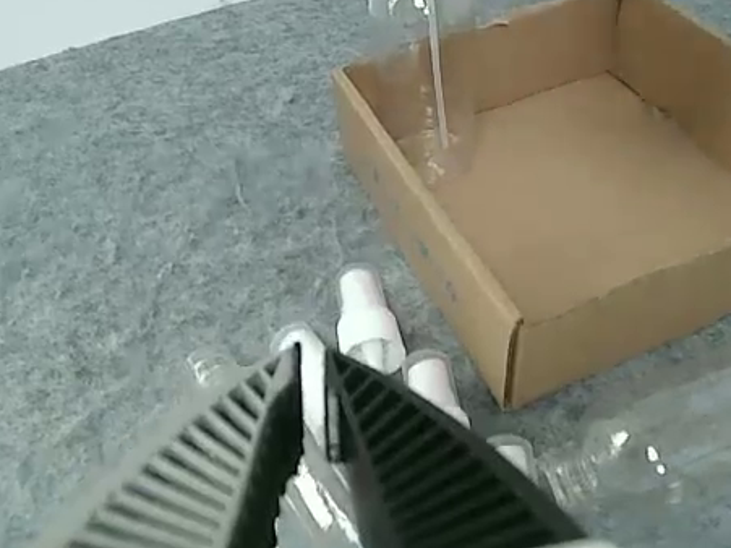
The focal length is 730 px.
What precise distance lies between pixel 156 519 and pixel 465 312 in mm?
193

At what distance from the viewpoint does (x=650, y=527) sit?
0.773 ft

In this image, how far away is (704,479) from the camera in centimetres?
24.3

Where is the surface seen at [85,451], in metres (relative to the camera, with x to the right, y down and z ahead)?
(-0.106, 0.067, 0.283)

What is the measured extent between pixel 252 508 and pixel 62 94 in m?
0.438

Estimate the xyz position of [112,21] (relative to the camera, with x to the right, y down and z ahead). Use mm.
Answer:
(-185, -185, 535)

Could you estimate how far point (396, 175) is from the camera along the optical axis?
297mm

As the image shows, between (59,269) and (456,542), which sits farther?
(59,269)

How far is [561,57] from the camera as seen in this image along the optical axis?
389 millimetres

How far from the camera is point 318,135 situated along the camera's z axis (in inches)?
15.93

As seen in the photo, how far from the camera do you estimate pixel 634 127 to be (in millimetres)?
374

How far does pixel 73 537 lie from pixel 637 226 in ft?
0.965

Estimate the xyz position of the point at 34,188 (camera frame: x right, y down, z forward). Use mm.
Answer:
(-179, -46, 400)

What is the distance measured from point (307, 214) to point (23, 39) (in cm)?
30.4

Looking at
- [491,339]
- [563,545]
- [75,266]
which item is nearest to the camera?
[563,545]

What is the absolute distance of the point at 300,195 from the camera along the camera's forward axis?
369 mm

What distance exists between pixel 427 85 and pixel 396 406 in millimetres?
247

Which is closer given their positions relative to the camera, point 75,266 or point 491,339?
point 491,339

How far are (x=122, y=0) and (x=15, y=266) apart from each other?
25.9 cm

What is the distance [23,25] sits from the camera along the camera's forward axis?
0.516 metres

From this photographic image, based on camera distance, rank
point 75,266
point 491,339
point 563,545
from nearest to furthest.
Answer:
point 563,545 → point 491,339 → point 75,266

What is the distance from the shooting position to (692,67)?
1.133 ft
